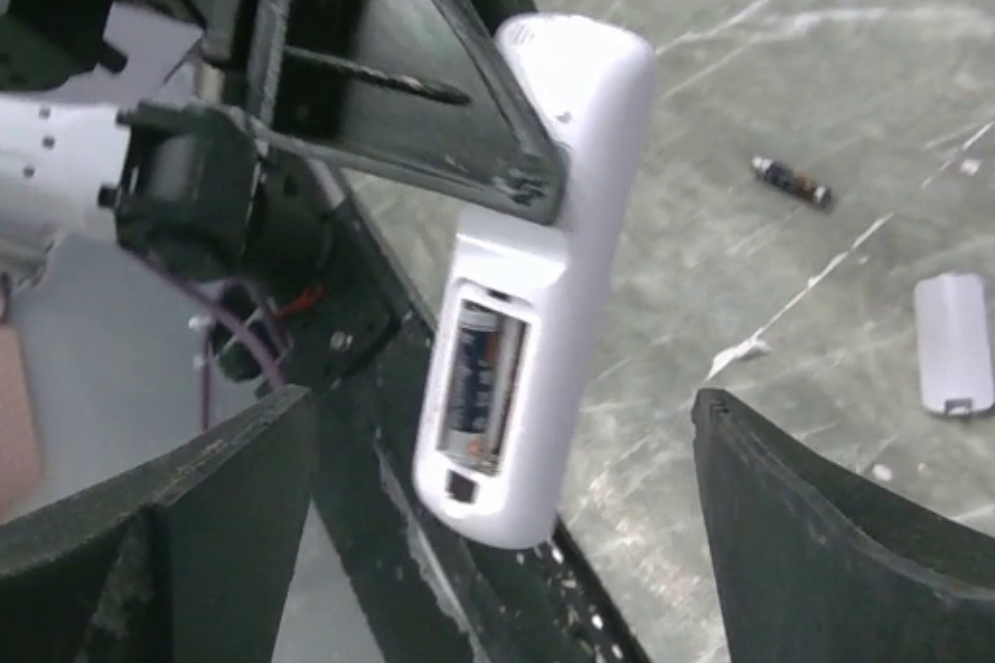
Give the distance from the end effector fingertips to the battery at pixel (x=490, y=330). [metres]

It's 0.070 metres.

